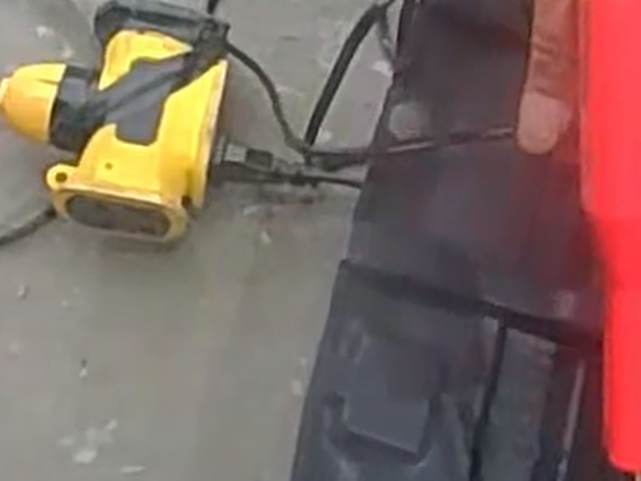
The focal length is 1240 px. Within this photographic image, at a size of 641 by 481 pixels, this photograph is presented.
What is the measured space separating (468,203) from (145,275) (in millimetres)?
135

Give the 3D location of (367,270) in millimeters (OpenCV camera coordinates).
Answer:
(17, 11, 460)

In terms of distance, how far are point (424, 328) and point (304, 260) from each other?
0.068 meters

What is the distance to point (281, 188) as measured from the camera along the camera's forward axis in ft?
1.678

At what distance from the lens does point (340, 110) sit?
20.65 inches

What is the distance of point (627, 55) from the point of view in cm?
33.4

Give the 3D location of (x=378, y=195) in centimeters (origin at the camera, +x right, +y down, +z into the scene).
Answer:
(2.1, -1.7, 46.2)

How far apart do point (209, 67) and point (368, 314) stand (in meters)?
0.116

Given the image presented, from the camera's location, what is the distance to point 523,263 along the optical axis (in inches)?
18.58

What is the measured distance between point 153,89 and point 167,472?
14.5 centimetres

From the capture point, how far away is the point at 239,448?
487 millimetres

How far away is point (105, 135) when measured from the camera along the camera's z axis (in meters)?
0.473

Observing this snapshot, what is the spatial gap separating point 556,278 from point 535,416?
0.171ft

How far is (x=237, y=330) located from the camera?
0.502 metres

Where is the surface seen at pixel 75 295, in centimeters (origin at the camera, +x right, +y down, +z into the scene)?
(-9.6, 2.1, 50.8)

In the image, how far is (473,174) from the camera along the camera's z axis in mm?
468

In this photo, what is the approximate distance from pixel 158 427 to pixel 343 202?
114mm

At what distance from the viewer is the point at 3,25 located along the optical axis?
54.2cm
